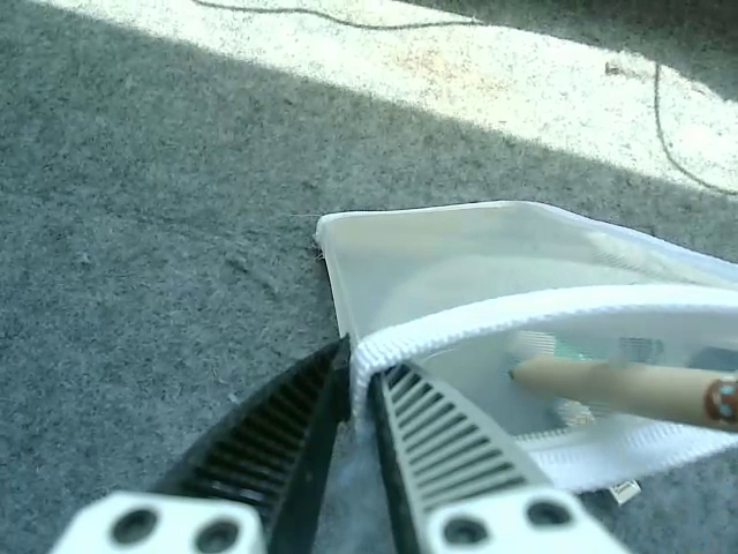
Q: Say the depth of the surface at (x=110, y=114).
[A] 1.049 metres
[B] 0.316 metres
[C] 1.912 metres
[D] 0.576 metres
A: B
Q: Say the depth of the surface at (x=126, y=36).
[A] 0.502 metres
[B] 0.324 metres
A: B
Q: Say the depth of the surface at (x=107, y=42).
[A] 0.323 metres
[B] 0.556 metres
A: A
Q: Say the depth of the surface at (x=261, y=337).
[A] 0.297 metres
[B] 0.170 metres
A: A
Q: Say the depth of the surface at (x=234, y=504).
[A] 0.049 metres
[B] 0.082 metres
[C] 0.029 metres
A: B
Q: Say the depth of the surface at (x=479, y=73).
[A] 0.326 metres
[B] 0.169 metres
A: A
